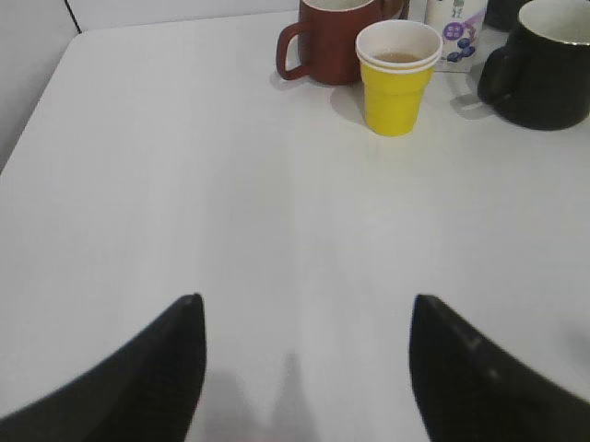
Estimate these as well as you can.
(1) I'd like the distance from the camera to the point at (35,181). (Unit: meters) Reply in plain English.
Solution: The estimated depth of the point at (35,181) from the camera is 0.420 m.
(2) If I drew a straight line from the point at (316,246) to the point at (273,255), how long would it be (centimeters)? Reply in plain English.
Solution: From the point at (316,246) to the point at (273,255) it is 3.4 cm.
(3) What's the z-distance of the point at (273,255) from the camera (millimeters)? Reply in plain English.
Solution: Measured from the camera, the point at (273,255) is 345 mm away.
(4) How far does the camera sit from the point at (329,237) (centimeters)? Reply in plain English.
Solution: Along the camera's viewing axis, the point at (329,237) is 35.2 cm out.
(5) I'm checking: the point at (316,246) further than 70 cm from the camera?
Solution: No
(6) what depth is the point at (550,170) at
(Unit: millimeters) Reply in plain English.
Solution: Measured from the camera, the point at (550,170) is 381 mm away.
